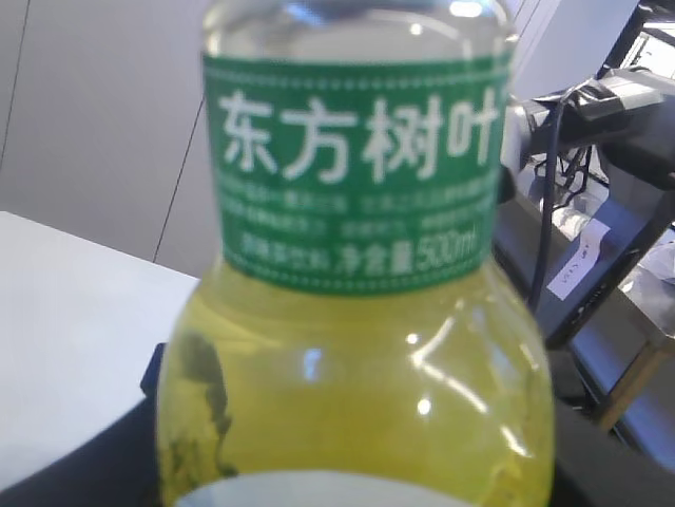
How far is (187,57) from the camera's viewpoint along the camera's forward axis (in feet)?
2.869

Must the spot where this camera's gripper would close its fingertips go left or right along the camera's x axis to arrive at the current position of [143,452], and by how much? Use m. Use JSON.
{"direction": "left", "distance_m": 0.030}

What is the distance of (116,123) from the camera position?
0.910 metres

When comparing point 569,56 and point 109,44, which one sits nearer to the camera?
point 109,44

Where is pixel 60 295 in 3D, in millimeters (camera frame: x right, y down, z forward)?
(-331, 70, 625)

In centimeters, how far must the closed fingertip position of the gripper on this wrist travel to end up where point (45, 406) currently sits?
47.2

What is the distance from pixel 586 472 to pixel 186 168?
3.113 feet

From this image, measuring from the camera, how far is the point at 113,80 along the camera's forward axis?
88.0 centimetres

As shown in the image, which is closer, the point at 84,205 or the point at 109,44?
the point at 109,44

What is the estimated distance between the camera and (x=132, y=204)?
983 mm

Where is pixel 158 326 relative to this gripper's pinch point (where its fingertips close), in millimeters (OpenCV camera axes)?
(-223, 80, 523)

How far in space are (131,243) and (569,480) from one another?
3.442ft

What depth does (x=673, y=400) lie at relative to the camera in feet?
3.011

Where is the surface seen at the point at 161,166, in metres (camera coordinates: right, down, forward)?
(-0.321, -0.127, 0.951)

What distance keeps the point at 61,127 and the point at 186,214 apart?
0.254 meters

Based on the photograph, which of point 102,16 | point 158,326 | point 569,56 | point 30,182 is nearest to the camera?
point 158,326

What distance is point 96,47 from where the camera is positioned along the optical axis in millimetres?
856

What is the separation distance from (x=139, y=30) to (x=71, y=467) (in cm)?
90.9

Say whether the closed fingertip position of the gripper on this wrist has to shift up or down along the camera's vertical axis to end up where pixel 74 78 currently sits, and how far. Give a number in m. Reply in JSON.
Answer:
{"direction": "up", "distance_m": 0.294}

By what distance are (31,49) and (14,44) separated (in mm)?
27

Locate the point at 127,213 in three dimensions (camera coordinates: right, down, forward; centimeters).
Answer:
(-40.0, -4.2, 99.1)

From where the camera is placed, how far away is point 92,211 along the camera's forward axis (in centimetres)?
98.1

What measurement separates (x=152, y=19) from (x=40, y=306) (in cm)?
50.1

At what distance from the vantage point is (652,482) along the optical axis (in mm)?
66

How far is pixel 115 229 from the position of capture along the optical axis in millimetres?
1005

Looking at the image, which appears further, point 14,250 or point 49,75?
point 49,75

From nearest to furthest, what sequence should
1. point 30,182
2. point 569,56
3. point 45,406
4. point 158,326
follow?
point 45,406 < point 158,326 < point 30,182 < point 569,56
